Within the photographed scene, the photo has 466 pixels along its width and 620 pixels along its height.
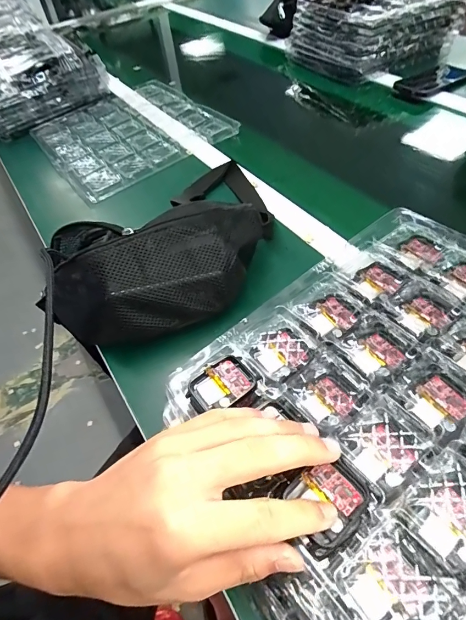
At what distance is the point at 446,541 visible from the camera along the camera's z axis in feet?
0.691

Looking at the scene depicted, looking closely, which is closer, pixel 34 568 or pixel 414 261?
pixel 34 568

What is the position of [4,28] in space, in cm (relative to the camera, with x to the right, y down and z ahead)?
(-56.4, -69.7, 93.6)

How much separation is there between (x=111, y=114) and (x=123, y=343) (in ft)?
1.988

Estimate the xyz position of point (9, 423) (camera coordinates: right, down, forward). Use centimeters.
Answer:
(-69.2, 35.1, 117.2)

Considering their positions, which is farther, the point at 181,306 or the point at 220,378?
the point at 181,306

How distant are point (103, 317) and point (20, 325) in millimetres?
1201

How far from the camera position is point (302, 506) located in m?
0.199

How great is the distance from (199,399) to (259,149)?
23.38 inches

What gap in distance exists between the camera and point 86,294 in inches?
16.80

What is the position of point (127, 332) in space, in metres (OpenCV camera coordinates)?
(-0.116, 0.024, 0.414)

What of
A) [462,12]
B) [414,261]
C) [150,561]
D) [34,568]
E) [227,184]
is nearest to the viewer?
[150,561]

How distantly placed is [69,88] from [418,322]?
0.840 m

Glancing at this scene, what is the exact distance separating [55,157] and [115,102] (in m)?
0.203

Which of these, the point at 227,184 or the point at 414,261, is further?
the point at 227,184

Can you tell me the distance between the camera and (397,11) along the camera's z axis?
759 mm

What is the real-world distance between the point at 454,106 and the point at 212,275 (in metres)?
0.652

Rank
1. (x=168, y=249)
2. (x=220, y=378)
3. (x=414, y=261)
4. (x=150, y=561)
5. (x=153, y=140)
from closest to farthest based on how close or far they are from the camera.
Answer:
(x=150, y=561)
(x=220, y=378)
(x=414, y=261)
(x=168, y=249)
(x=153, y=140)

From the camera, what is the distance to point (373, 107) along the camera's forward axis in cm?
86.9

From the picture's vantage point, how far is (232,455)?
199 mm

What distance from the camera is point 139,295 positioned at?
394 millimetres

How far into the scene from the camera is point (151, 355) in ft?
1.416

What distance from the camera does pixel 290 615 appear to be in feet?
0.751
